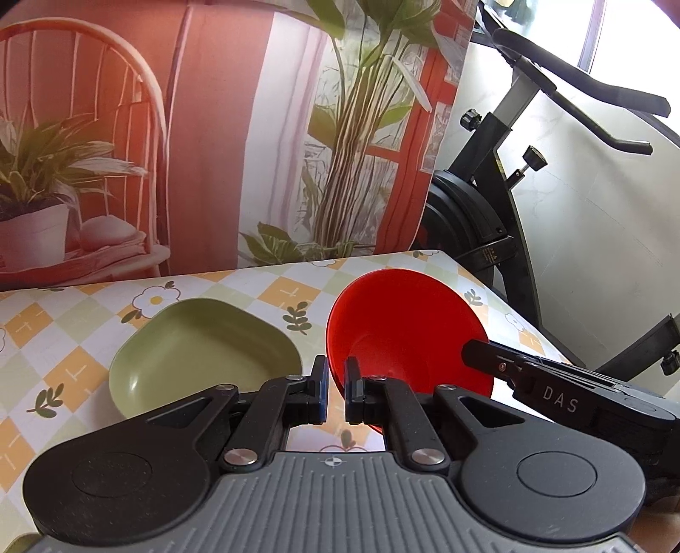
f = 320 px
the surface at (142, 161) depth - 32.4 centimeters.
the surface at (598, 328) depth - 68.5 centimeters.
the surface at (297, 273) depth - 40.2 centimeters.
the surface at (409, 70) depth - 42.6 centimeters.
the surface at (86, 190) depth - 29.8 centimeters.
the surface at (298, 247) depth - 55.5 centimeters.
